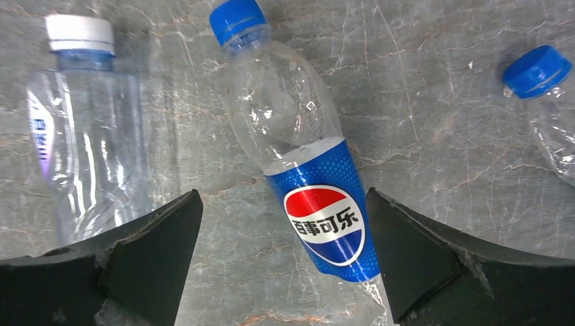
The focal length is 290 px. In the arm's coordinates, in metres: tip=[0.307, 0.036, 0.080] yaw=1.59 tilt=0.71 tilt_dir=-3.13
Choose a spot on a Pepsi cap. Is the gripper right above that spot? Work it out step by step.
Pepsi cap: pixel (538, 71)
Where the gripper would land: (283, 188)
Offset right in the picture ≈ 0.157 m
Offset up in the picture ≈ 0.067 m
Picture right, in the arm's axes = (cos(yaw), sin(yaw)) = (cos(1.59), sin(1.59)) = (-0.019, 1.000)
Picture up, in the arm's axes = (-sin(yaw), cos(yaw)) = (-1.000, -0.019)
Move = offset right * picture right + offset up * picture up = 0.157 * (-0.019, 1.000) + 0.067 * (-1.000, -0.019) = (-0.070, 0.156) m
Goal = tip + move = (0.307, 0.036) + (-0.070, 0.156) = (0.237, 0.192) m
Distance to move = sqrt((-0.070)^2 + 0.156^2) = 0.171 m
Lined up (within 0.02 m)? 0.171 >= 0.02, so no
